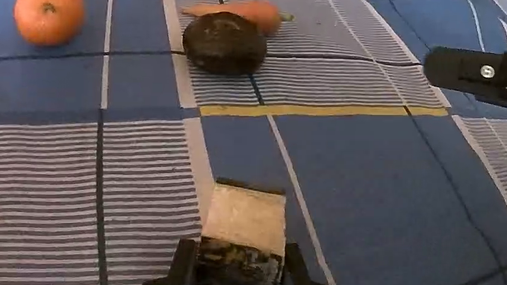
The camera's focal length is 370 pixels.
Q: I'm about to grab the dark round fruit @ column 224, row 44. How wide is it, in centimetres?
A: 4.3 centimetres
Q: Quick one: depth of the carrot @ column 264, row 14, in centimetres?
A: 21.7 centimetres
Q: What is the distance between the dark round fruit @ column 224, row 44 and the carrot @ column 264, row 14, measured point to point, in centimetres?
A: 5.3 centimetres
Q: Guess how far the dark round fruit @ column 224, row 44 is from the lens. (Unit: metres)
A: 0.181 metres
